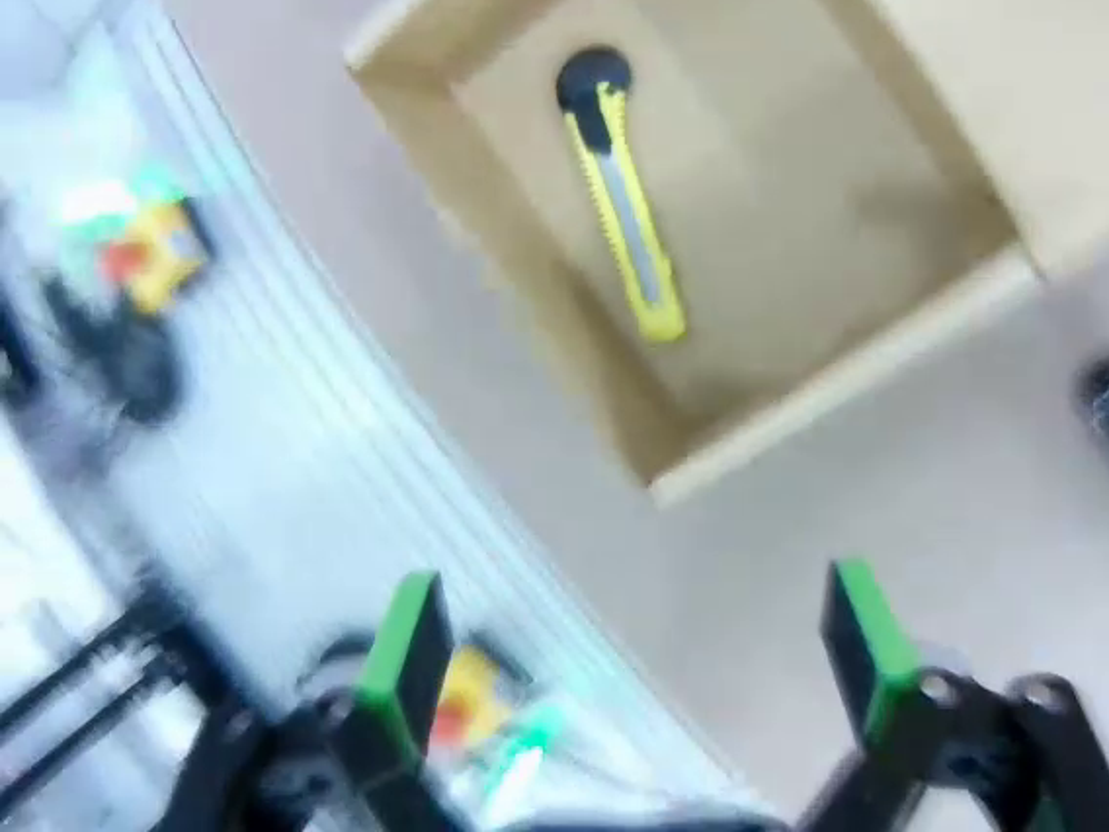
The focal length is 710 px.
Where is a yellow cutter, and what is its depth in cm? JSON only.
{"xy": [625, 223], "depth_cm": 34.4}
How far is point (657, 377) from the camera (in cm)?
36.5
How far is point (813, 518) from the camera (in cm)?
36.5
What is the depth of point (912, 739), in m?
0.088
